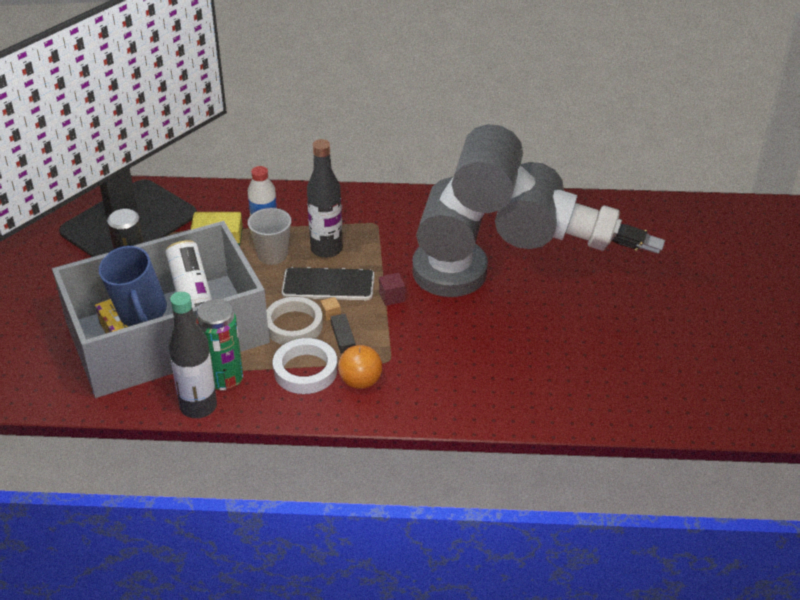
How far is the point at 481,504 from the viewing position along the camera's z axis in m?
2.797

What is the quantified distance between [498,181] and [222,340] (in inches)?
20.05

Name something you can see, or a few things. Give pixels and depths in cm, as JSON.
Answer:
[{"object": "cube", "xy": [330, 308], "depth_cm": 202.6}, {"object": "block", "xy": [391, 289], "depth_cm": 205.0}]

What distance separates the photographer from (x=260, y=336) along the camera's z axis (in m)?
1.983

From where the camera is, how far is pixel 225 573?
5.473 feet

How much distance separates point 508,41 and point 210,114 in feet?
7.652

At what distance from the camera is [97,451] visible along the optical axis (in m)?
2.916

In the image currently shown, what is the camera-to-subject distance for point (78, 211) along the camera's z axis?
227.0 centimetres

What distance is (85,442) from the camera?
2937 mm

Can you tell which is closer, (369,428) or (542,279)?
(369,428)

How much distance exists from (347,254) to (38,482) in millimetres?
1149

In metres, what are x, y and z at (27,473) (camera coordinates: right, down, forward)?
(-0.903, 0.421, 2.864)

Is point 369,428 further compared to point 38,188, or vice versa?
point 38,188

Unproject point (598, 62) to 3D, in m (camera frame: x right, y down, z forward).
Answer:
(0.720, -0.861, 4.281)

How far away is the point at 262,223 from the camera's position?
2156 millimetres

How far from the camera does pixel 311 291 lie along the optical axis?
2.086m

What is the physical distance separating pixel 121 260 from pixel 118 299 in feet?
0.243

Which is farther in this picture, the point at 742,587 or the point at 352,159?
the point at 352,159
